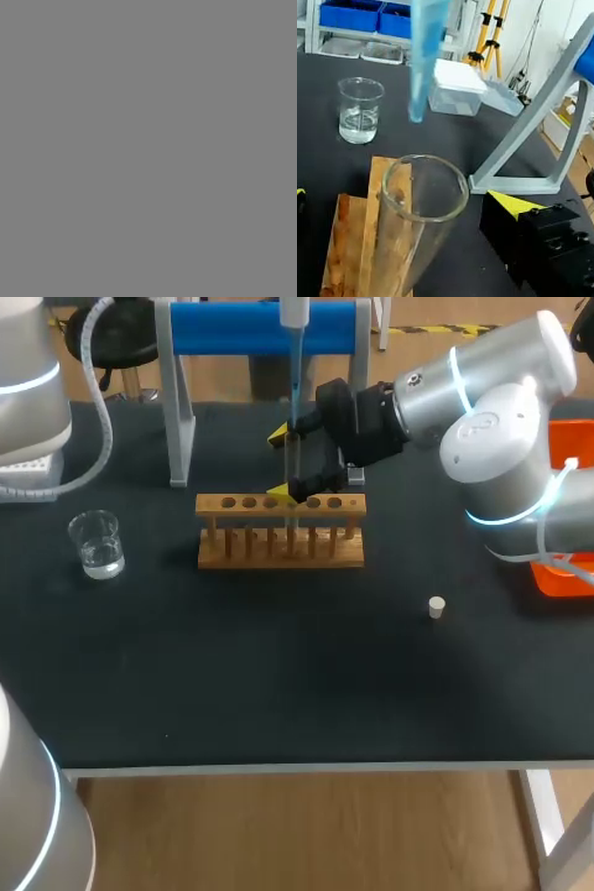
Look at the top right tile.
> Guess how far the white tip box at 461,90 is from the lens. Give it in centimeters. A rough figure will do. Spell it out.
Forty-six centimetres.
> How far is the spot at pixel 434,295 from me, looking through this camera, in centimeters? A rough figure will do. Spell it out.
Twenty-two centimetres.
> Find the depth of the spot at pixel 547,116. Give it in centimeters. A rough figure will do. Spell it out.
Two hundred sixteen centimetres.
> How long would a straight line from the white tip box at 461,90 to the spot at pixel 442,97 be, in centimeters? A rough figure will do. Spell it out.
Four centimetres.
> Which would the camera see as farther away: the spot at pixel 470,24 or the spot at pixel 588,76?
The spot at pixel 470,24.
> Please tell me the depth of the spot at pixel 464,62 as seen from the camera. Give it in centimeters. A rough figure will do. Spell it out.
One hundred sixty-six centimetres.
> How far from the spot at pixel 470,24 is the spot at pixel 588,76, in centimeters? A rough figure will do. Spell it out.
Two hundred six centimetres.
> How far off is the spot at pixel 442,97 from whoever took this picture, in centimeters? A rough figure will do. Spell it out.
Forty-seven centimetres.
